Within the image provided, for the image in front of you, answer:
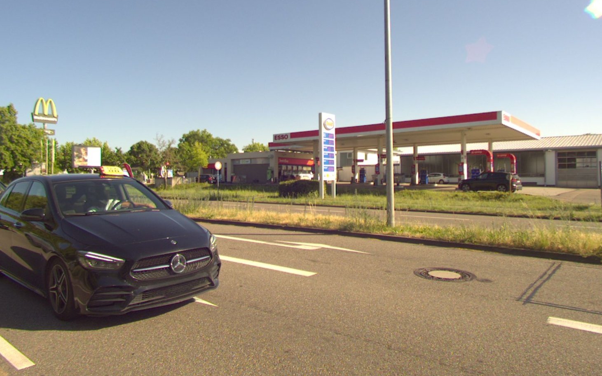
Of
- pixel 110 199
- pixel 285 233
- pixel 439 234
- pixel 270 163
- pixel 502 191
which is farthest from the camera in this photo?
pixel 270 163

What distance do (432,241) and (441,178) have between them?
4876 cm

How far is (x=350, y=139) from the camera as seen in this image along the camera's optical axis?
4241 cm

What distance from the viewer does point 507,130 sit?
36.5 metres

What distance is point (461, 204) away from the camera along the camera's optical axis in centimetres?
2488

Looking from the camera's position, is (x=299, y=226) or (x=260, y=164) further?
(x=260, y=164)

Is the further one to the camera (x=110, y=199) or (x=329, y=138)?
(x=329, y=138)

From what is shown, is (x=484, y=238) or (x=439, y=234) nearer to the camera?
(x=484, y=238)

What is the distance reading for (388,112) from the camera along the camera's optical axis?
984 centimetres

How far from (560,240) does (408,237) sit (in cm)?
270

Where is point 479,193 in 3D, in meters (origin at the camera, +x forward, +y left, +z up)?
(30.43, -12.80, -0.38)

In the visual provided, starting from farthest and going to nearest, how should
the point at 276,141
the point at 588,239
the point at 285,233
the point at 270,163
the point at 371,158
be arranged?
the point at 371,158 → the point at 270,163 → the point at 276,141 → the point at 285,233 → the point at 588,239

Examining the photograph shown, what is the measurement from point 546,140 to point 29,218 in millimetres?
62763

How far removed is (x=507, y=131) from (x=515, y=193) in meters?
11.1

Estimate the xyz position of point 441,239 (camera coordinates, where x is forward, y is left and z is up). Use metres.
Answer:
(8.76, -2.90, -1.03)

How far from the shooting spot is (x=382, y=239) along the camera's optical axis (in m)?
9.31

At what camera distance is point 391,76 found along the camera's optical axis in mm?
9851

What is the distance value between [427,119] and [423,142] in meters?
11.9

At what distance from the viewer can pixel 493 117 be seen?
31823 mm

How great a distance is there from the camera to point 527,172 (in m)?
51.4

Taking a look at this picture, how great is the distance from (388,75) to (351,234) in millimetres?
3778

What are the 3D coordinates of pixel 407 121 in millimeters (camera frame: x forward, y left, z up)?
(35921, -9190, 5616)

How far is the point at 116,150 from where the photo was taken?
222 feet
